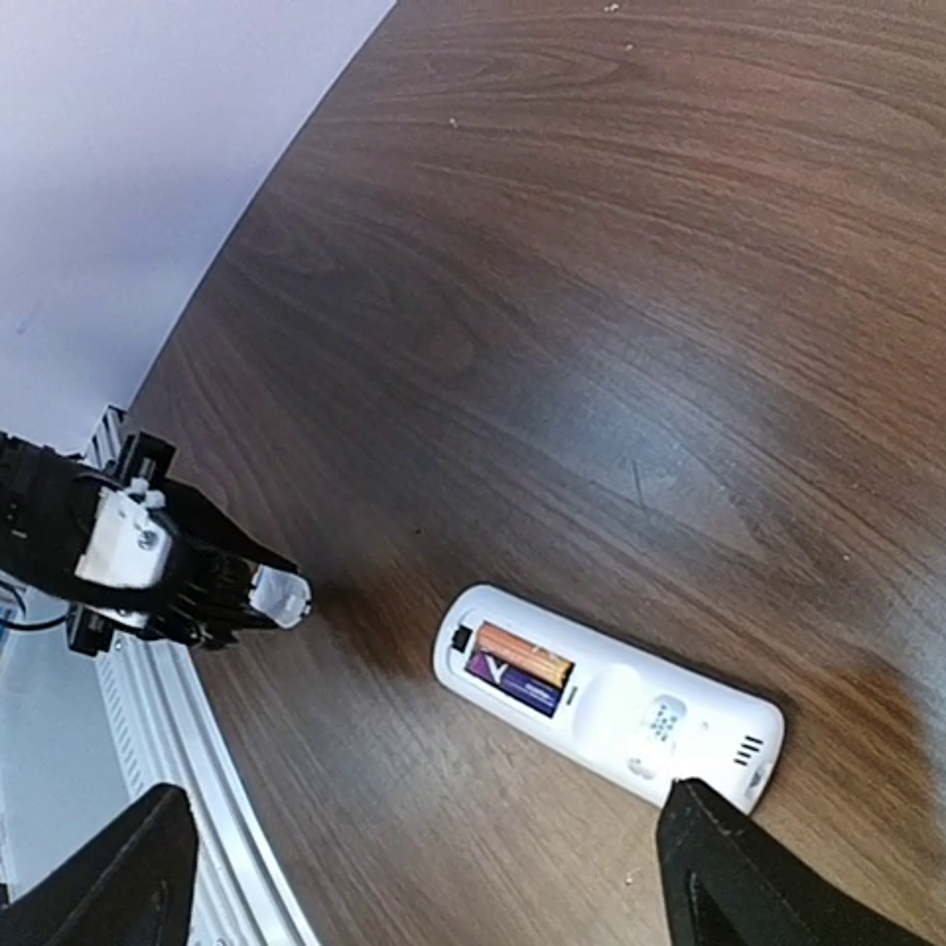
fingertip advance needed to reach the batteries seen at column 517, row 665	13 cm.
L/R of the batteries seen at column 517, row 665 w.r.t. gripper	Right.
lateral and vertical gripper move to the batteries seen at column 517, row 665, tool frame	3 cm right, 7 cm down.
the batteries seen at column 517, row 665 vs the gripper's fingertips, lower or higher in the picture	Higher.
